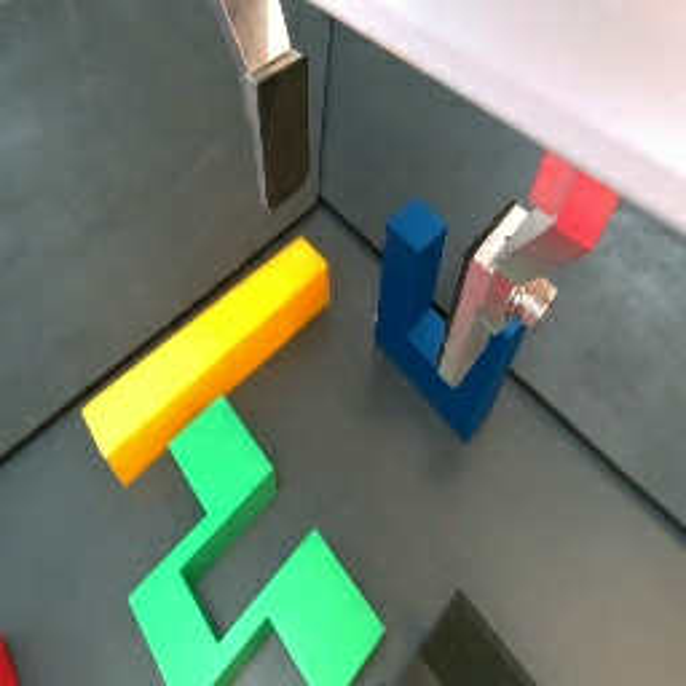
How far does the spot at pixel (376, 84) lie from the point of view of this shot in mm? Around 407 mm.
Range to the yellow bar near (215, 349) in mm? Around 311 mm.
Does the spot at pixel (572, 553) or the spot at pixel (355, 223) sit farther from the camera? The spot at pixel (355, 223).
